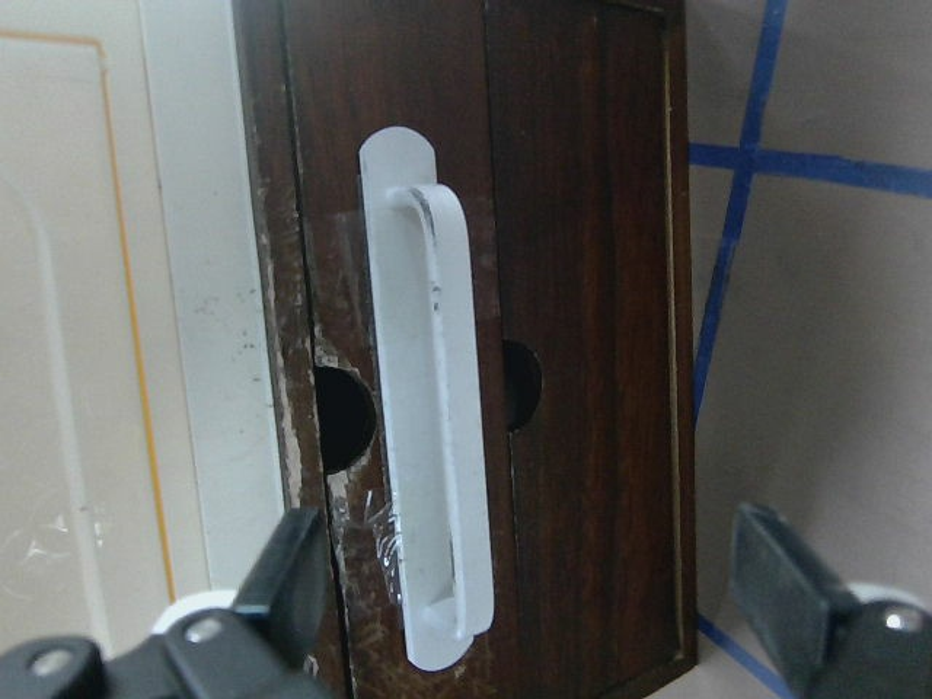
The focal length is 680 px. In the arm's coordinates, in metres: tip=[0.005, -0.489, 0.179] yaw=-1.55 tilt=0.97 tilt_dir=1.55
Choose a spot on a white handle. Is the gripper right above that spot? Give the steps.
White handle: pixel (415, 222)
Going straight down, the gripper lands at: (916, 395)
Error right in the image ≈ -0.095 m
Error up in the image ≈ 0.068 m
Image right, in the arm's axes = (cos(yaw), sin(yaw)) = (cos(-1.55), sin(-1.55)) = (0.021, -1.000)
Image up, in the arm's axes = (-sin(yaw), cos(yaw)) = (1.000, 0.021)
Move = error right × image right + error up × image up = -0.095 × (0.021, -1.000) + 0.068 × (1.000, 0.021) = (0.066, 0.096) m
Target = tip + move = (0.005, -0.489) + (0.066, 0.096) = (0.071, -0.393) m
Length of the move = √(0.066² + 0.096²) = 0.116 m
Lined up (within 0.02 m)? 0.116 ≥ 0.02, so no
